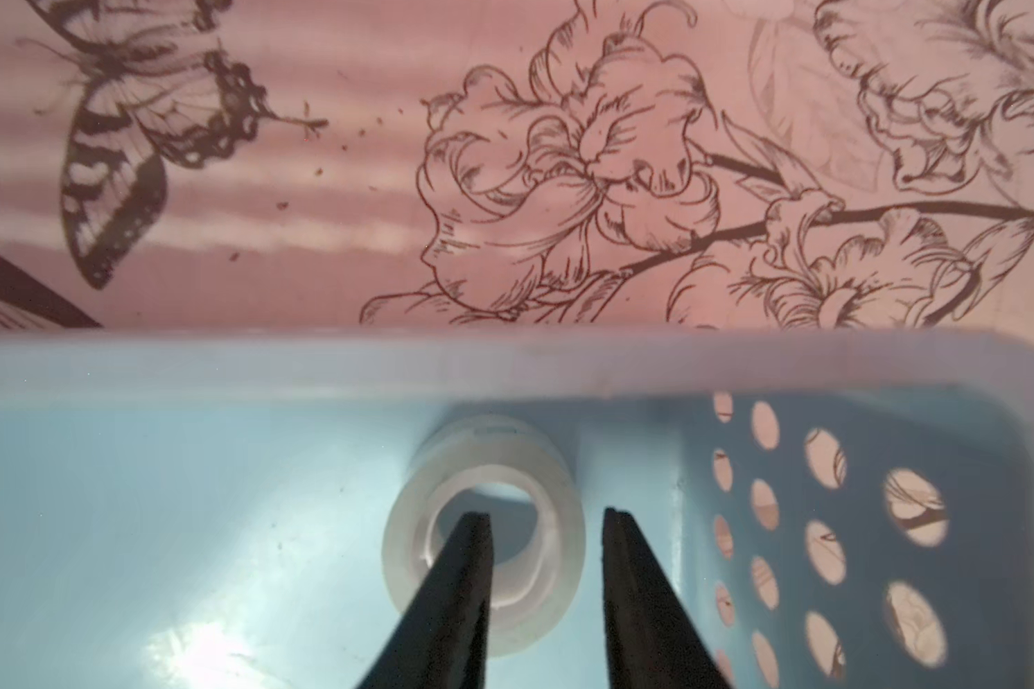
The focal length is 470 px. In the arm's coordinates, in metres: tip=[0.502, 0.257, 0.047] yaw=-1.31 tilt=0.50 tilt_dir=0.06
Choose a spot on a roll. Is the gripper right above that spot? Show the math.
Roll: at (482, 449)
Where the gripper would land: (544, 513)
Gap right in the image ≈ -0.014 m
Gap up in the image ≈ 0.013 m
Image right, in the arm's axes = (cos(yaw), sin(yaw)) = (cos(-1.31), sin(-1.31)) = (0.258, -0.966)
Image up, in the arm's axes = (-sin(yaw), cos(yaw)) = (0.966, 0.258)
Move = gap right × image right + gap up × image up = -0.014 × (0.258, -0.966) + 0.013 × (0.966, 0.258) = (0.009, 0.017) m
New position = tip + move = (0.502, 0.257) + (0.009, 0.017) = (0.511, 0.274) m
Length of the move = √(0.009² + 0.017²) = 0.019 m
Lined up (within 0.02 m)? 0.019 < 0.02, so yes
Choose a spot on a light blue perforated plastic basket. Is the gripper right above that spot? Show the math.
Light blue perforated plastic basket: at (145, 495)
Where the gripper would land: (544, 513)
Gap right in the image ≈ -0.097 m
Gap up in the image ≈ 0.000 m
Image right, in the arm's axes = (cos(yaw), sin(yaw)) = (cos(-1.31), sin(-1.31)) = (0.258, -0.966)
Image up, in the arm's axes = (-sin(yaw), cos(yaw)) = (0.966, 0.258)
Move = gap right × image right + gap up × image up = -0.097 × (0.258, -0.966) + 0.000 × (0.966, 0.258) = (-0.025, 0.094) m
New position = tip + move = (0.502, 0.257) + (-0.025, 0.094) = (0.477, 0.351) m
Length of the move = √((-0.025)² + 0.094²) = 0.097 m
Lined up (within 0.02 m)? 0.097 ≥ 0.02, so no
